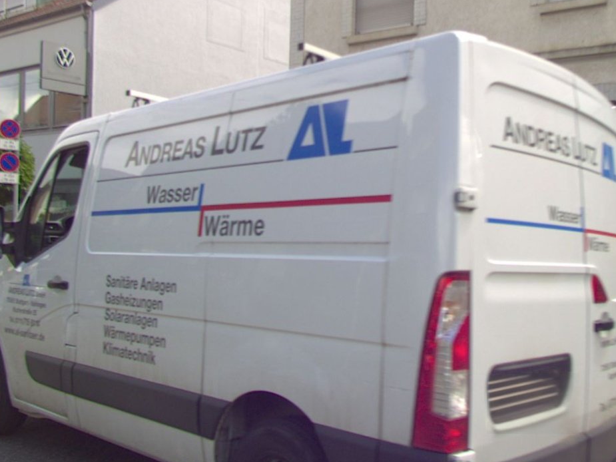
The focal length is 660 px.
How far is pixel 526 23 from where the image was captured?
2.17 metres

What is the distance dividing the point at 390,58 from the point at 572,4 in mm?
728

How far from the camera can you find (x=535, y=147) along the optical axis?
209 centimetres

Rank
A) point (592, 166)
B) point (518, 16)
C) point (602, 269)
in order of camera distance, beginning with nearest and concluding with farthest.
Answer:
point (602, 269) < point (592, 166) < point (518, 16)

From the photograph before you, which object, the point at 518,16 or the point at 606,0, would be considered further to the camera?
the point at 518,16

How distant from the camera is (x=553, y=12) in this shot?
211 cm

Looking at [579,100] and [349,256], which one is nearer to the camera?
[579,100]

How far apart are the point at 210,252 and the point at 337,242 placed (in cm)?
76

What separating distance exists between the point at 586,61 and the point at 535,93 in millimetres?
190

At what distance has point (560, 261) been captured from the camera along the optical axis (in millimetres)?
1948

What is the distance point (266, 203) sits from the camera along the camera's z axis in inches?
118

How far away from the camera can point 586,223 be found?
193cm

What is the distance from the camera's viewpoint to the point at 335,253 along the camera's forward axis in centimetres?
255

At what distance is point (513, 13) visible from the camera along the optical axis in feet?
7.34

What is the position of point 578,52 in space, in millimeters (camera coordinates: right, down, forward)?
(860, -548, 2037)

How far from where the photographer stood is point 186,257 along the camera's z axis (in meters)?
3.32

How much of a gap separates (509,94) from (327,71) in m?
0.90

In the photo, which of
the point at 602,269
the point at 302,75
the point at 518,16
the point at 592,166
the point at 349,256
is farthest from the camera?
the point at 302,75

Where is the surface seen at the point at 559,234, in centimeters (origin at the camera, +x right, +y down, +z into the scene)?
(77, 1, 196)

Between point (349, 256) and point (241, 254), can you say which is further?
point (241, 254)

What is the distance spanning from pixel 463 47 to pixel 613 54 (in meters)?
0.54

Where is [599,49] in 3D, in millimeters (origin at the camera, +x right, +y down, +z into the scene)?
(881, -530, 1932)

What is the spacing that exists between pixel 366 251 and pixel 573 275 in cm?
81
